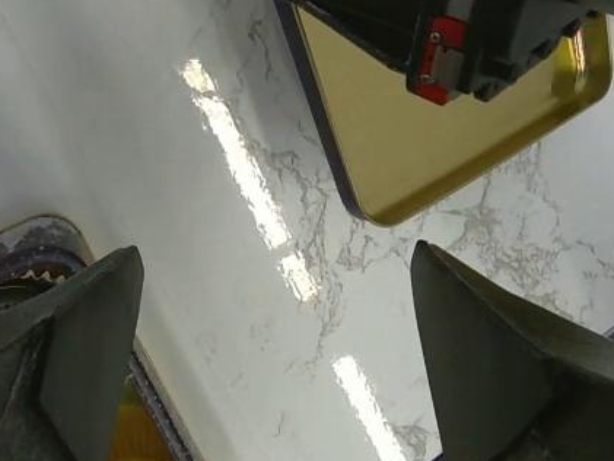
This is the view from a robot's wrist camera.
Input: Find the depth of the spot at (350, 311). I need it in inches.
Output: 11.1
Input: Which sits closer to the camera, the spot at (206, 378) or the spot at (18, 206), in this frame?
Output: spot at (18, 206)
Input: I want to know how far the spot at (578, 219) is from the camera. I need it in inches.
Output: 12.8
